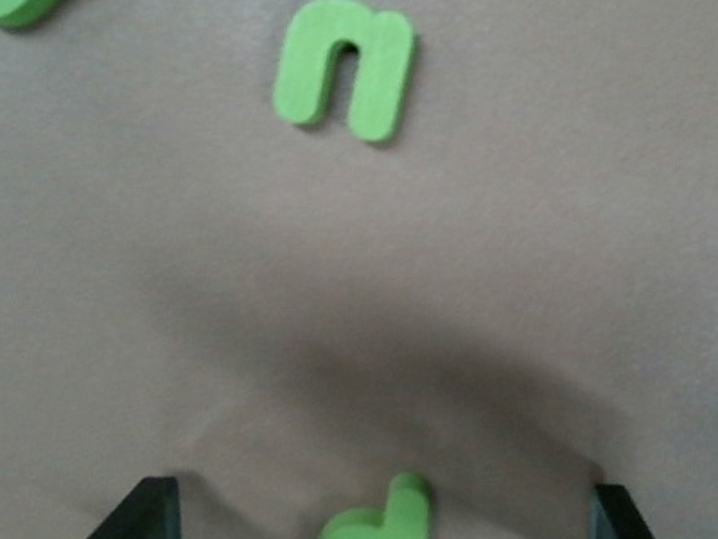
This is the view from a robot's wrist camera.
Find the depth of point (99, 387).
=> Approx. 155 millimeters
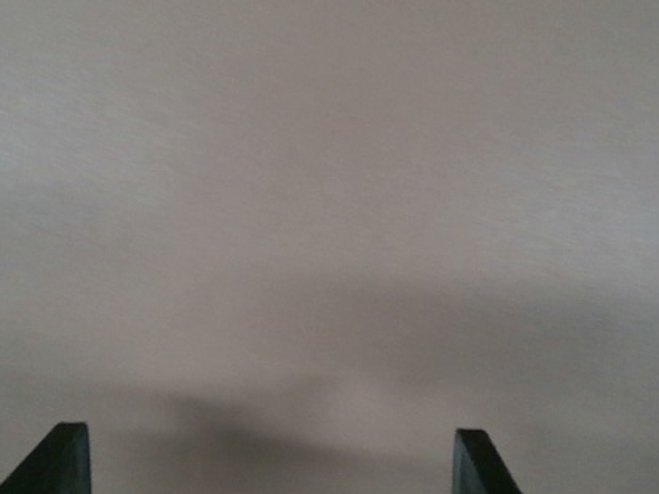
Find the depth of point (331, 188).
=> Approx. 201 millimeters
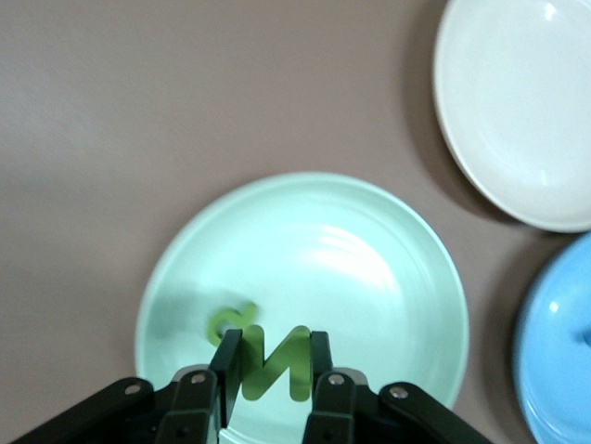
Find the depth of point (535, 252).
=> Approx. 267 millimeters
